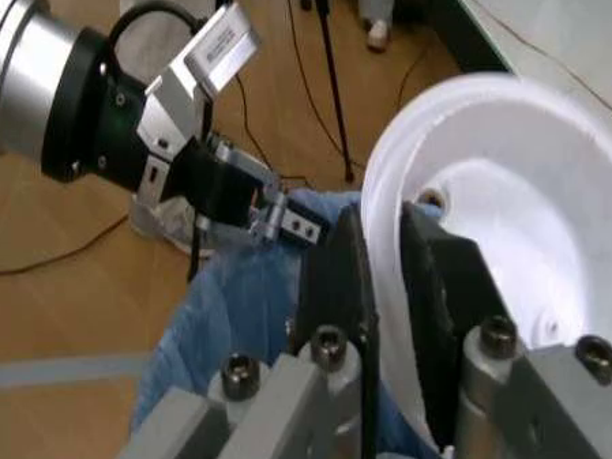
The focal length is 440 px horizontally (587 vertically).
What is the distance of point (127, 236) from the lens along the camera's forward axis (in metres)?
1.222

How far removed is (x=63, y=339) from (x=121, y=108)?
0.933m

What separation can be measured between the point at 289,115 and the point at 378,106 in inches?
14.98

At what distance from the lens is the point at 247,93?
1.768 metres

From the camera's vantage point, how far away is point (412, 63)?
2.073 m

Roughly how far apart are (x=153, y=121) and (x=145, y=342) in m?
0.892

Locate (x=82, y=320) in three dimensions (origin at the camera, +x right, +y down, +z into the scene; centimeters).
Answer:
(-52.2, 16.1, 106.6)

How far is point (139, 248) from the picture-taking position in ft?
3.948

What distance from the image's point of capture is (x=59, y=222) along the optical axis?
1.223 m

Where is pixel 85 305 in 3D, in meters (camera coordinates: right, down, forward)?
(-0.526, 0.137, 1.089)

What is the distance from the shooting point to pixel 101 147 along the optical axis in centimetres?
25.5

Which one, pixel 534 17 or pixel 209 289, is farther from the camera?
pixel 534 17

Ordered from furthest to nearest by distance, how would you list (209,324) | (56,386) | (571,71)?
1. (56,386)
2. (571,71)
3. (209,324)

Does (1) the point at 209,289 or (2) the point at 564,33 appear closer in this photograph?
(1) the point at 209,289

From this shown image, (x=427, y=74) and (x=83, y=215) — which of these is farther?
(x=427, y=74)

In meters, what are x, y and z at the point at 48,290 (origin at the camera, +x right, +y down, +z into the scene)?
(-0.619, 0.111, 1.100)

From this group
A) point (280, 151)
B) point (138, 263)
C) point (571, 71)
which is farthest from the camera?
point (280, 151)

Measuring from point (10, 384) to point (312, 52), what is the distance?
1.507m

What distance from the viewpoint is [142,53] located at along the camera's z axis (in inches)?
35.13

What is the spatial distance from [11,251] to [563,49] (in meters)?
1.252

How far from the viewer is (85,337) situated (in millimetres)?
1043

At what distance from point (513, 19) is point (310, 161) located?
1203 millimetres

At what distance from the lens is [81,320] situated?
106.5 centimetres
